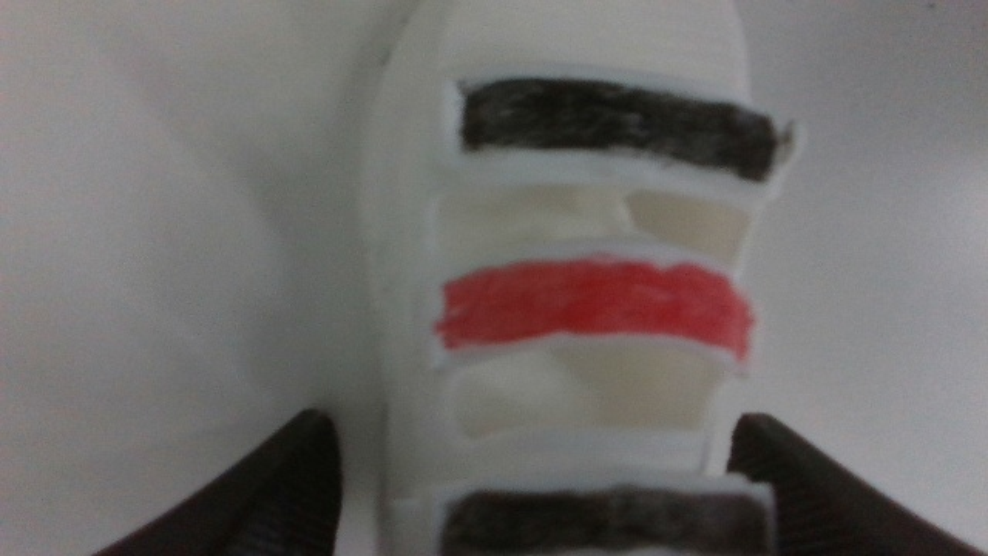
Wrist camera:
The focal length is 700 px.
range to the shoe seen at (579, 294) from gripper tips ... 2 in.
